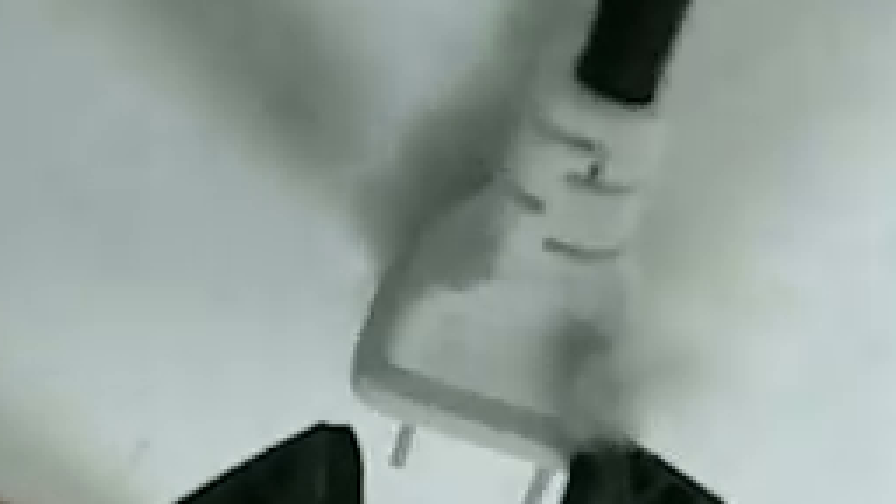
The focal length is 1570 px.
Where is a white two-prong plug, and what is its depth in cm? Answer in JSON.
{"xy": [488, 348], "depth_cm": 12.2}
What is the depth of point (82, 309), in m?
0.144
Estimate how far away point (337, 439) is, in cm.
12.6
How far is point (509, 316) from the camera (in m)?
0.119
